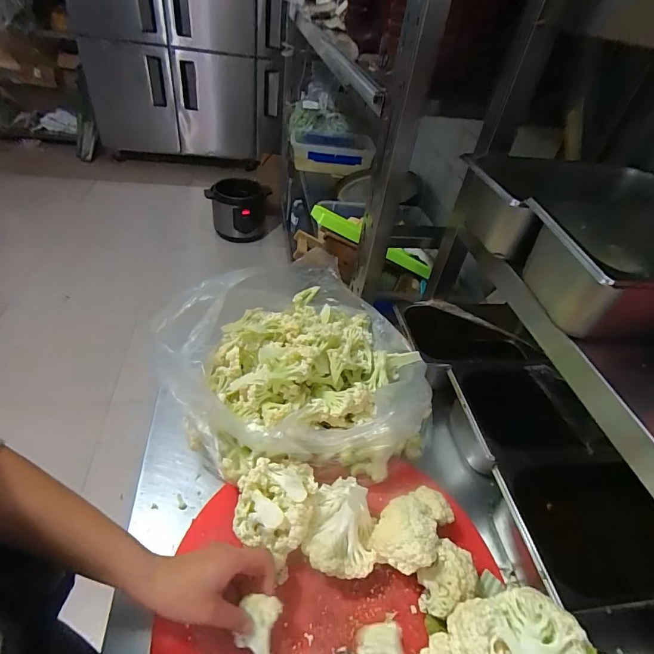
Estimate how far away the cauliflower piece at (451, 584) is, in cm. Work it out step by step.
Endpoints: (445, 538), (445, 619)
Actual size ≈ 9.6 cm
Size in pixels = 619 − 538 = 81 px
Focal length ≈ 390 px
Depth = focal length × actual size ÷ size in pixels = 390 × 9.6 ÷ 81 = 46.2 cm
